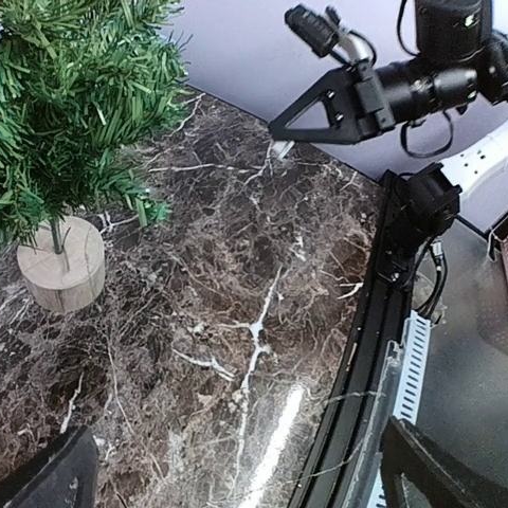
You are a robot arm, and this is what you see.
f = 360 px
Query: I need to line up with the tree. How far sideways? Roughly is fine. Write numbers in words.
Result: left by eleven centimetres
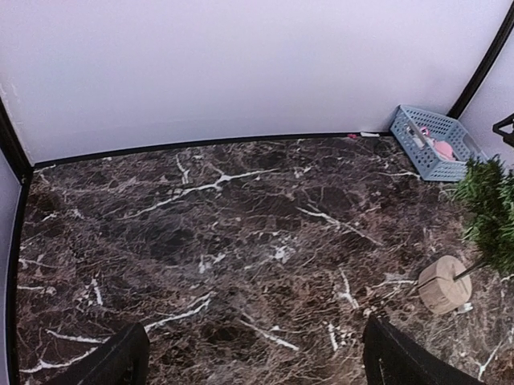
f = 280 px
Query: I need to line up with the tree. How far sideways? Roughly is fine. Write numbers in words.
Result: right by twenty-eight centimetres
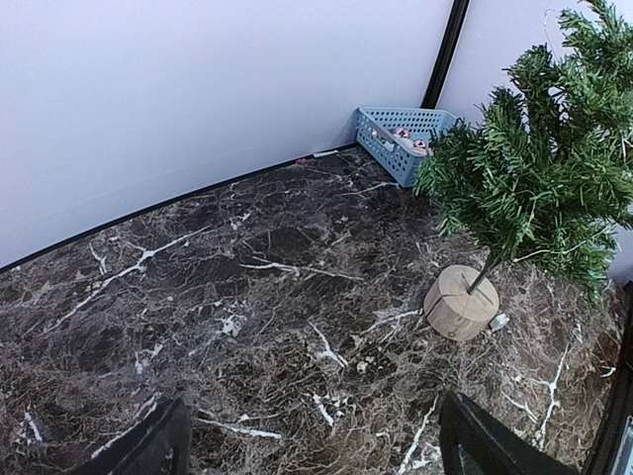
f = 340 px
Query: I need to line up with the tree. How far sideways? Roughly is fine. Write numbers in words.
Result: right by seventeen centimetres
